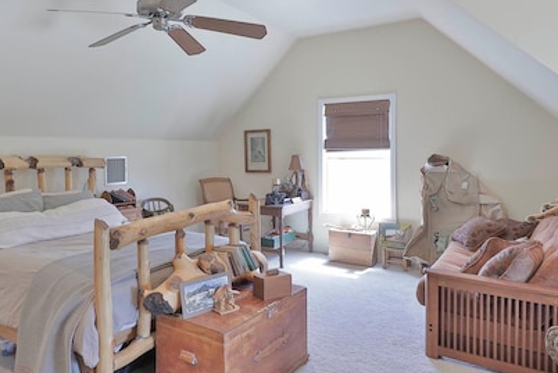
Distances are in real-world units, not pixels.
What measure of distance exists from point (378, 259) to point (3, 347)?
3.95m

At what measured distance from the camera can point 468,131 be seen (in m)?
4.82

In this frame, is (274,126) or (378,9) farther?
(274,126)

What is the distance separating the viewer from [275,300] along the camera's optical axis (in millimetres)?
2517

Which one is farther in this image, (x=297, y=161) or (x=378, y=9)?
(x=297, y=161)

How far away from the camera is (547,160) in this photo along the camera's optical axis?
4.53 metres

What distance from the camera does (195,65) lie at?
14.9 ft

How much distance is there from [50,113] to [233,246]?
2352 mm

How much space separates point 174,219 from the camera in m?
2.37

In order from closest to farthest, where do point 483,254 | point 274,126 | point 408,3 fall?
point 483,254, point 408,3, point 274,126

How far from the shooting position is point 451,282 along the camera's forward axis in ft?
9.62

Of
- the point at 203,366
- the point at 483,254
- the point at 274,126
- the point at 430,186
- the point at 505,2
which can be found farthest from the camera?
the point at 274,126

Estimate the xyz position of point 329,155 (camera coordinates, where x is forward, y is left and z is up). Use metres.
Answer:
(5.57, -0.62, 0.41)

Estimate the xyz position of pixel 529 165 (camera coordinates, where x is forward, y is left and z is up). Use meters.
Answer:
(4.60, -2.47, 0.23)

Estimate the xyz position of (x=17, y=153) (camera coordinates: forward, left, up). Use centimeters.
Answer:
(377, 255, 32)

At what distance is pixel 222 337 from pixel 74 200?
8.18 ft

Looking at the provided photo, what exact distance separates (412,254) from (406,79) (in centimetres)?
198

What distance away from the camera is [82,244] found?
296 cm

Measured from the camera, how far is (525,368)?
9.16 feet

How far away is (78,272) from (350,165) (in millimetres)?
3839

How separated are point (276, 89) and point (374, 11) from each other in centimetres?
172

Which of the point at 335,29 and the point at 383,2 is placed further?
the point at 335,29

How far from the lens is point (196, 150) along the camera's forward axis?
19.7ft
